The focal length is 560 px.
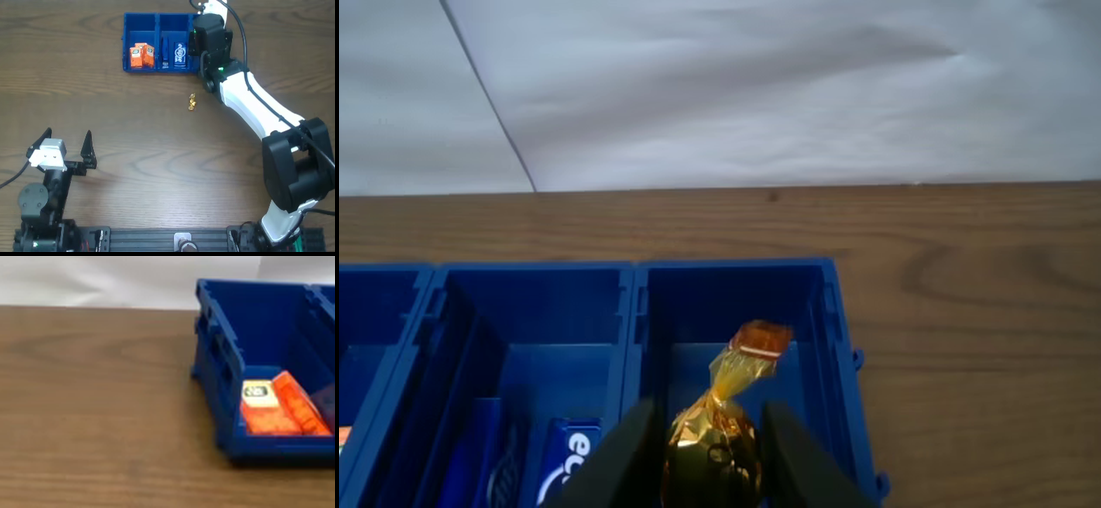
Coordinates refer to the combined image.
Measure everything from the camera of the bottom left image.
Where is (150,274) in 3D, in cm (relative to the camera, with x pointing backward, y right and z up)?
(-62.2, -2.1, 11.8)

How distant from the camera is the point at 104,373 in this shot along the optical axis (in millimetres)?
505

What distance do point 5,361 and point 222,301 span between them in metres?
0.202

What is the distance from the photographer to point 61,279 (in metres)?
0.608

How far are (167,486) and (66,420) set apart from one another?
0.338ft

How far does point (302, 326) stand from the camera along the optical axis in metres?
0.493

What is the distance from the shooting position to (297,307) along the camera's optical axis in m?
0.509

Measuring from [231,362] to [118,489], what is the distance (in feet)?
0.382

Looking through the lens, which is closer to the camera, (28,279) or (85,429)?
(85,429)

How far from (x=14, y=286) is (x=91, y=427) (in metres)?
0.248

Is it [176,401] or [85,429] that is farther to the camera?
[176,401]

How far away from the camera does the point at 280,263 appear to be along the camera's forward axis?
0.642m

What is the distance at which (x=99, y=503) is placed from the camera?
359mm

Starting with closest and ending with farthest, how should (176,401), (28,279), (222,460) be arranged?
(222,460) → (176,401) → (28,279)

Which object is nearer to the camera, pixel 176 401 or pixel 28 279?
pixel 176 401

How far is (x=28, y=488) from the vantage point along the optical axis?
36.4 centimetres

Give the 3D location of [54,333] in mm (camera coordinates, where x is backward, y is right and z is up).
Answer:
(-563, -115, 49)

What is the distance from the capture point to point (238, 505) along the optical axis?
0.374m

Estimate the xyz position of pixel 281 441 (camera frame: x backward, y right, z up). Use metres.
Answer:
(-0.390, 0.076, -0.040)

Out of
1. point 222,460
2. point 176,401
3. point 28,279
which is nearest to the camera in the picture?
point 222,460

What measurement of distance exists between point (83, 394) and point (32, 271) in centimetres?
19.6

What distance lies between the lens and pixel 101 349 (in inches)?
21.49

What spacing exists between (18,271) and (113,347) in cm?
14.6
